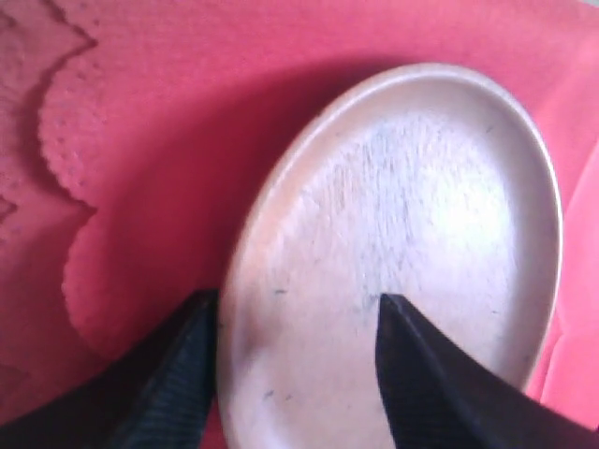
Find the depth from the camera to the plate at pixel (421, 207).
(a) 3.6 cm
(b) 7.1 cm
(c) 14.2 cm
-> c
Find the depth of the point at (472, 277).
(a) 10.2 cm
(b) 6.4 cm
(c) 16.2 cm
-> c
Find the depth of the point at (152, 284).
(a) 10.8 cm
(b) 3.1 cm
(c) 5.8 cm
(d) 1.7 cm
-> a
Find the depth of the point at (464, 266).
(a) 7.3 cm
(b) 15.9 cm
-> b
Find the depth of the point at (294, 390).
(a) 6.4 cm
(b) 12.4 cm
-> b
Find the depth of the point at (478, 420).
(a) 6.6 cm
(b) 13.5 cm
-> a
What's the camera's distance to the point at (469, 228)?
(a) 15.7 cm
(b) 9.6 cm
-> a
